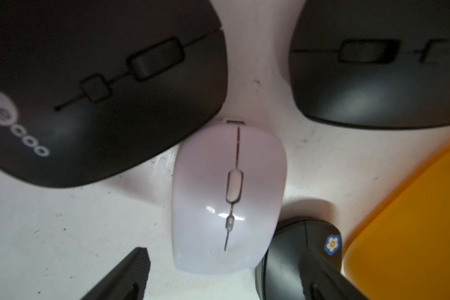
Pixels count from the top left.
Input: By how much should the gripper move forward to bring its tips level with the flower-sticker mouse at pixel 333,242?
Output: 2 centimeters
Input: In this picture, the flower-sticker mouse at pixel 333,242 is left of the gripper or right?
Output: right
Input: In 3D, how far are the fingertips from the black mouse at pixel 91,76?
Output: 9 centimeters
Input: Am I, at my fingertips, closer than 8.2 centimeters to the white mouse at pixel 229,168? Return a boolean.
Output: true
